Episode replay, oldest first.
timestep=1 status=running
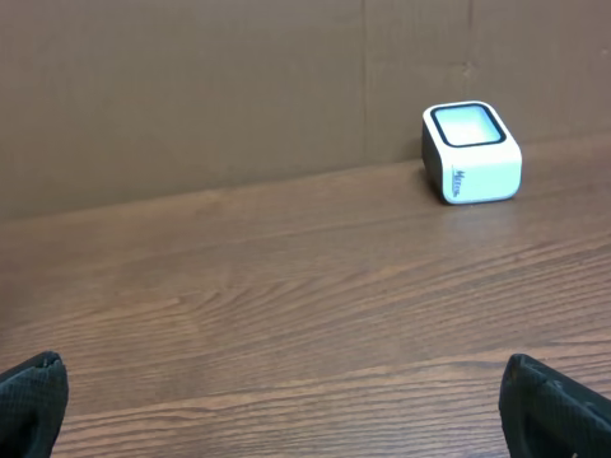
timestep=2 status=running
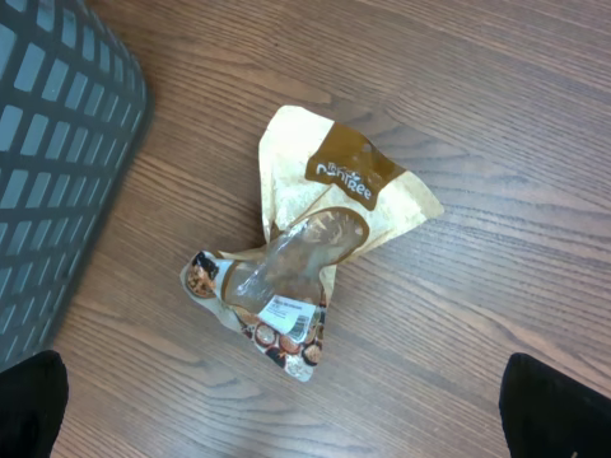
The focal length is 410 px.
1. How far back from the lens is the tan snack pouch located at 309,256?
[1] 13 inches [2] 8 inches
1
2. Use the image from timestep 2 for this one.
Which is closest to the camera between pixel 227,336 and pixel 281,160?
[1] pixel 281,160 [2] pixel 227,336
1
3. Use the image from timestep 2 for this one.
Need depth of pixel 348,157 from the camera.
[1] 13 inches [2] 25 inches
1
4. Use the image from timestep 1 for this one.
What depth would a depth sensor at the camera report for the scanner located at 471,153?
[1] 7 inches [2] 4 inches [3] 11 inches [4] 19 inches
4
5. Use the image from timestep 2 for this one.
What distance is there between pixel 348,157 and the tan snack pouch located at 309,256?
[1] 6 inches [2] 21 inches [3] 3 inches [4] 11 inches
3
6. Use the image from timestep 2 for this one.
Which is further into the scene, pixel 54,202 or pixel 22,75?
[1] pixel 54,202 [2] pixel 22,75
1
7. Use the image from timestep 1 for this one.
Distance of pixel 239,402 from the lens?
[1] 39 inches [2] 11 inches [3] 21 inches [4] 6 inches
2
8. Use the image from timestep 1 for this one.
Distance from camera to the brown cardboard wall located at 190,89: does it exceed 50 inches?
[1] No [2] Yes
1
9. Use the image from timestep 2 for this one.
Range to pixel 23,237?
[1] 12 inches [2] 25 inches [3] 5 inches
1
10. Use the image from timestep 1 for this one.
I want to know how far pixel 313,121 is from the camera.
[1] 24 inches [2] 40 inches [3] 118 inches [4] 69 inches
1
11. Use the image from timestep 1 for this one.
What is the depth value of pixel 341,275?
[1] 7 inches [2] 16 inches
2
